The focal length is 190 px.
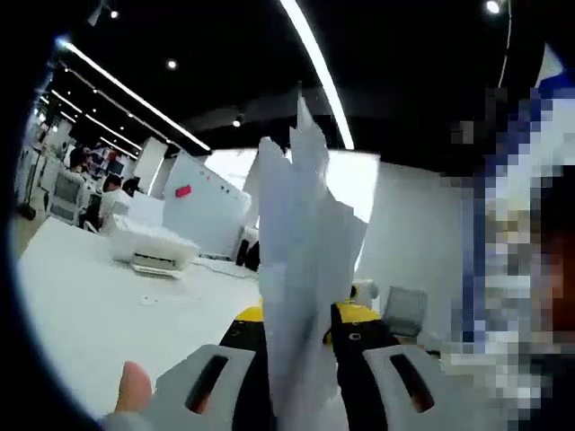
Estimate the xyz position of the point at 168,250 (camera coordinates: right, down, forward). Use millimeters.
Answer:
(-614, 156, 694)

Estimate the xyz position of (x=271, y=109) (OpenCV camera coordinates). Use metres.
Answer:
(-0.503, -1.687, 2.645)

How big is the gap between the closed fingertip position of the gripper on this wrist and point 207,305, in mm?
594

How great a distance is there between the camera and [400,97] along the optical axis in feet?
5.84

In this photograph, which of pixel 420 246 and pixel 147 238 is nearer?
pixel 147 238

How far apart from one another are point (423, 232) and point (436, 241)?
0.790ft

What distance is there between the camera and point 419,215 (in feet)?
7.69

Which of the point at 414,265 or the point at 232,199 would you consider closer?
the point at 232,199

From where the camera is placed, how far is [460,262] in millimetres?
1906

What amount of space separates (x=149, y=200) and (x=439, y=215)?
3.14m

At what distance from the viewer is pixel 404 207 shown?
96.72 inches

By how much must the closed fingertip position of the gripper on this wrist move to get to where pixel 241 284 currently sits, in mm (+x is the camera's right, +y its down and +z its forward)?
(-346, 327, 852)

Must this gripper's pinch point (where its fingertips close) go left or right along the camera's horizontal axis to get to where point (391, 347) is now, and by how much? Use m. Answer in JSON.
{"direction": "right", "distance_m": 0.037}

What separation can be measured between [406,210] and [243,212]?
215.4cm

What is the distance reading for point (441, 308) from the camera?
184.3cm

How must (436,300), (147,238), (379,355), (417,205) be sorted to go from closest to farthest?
1. (379,355)
2. (147,238)
3. (436,300)
4. (417,205)

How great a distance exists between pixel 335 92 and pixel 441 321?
3.16 m

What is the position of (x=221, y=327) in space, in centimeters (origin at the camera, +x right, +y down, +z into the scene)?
(-23.7, 31.9, 44.3)

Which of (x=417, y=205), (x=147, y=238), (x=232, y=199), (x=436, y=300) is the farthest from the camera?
(x=417, y=205)

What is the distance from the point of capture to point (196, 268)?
3.000 ft

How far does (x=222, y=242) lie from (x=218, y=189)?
45.4cm

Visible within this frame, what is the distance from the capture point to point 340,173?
9.824 feet

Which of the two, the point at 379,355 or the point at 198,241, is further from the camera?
the point at 198,241

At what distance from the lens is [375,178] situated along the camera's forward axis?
2.75 m

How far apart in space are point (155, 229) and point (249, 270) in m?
0.84

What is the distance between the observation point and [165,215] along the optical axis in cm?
94.4

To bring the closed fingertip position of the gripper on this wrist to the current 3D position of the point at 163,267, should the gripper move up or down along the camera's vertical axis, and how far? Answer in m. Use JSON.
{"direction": "down", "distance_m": 0.170}
